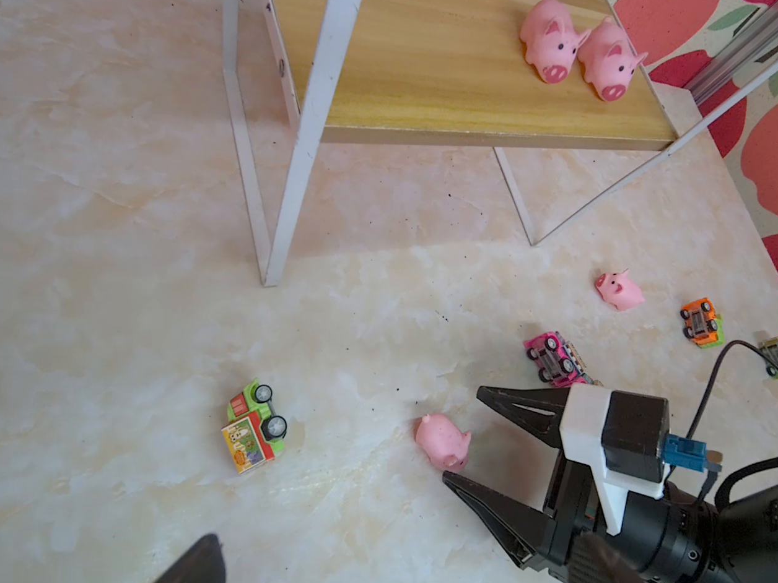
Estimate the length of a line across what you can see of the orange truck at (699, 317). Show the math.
True span ≈ 5.2 cm
Opposite edges: (696, 300), (706, 346)
Apparent span = √((706 − 696)² + (346 − 300)²) = 47 px
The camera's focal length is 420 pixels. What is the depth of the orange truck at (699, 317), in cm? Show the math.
Distance = focal length × true span ÷ apparent span = 420 × 5.2 ÷ 47 = 46.5 cm
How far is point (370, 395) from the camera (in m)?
0.327
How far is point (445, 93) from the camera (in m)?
0.235
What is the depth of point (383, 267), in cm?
37.3
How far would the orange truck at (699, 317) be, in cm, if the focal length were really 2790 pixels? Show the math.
Distance = focal length × true span ÷ apparent span = 2790 × 5.2 ÷ 47 = 308.7 cm
